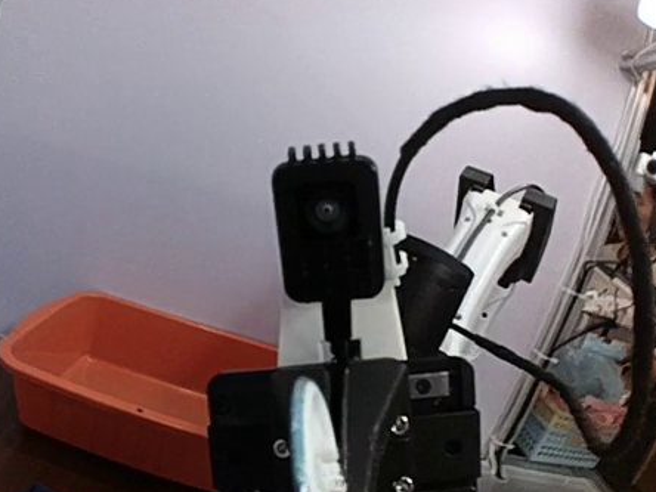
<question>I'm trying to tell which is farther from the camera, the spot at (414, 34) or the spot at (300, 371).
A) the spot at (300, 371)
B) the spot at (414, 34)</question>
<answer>B</answer>
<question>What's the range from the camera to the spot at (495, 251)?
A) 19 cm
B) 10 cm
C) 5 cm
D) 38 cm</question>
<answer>D</answer>
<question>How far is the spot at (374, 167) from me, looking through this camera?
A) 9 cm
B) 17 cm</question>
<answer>B</answer>
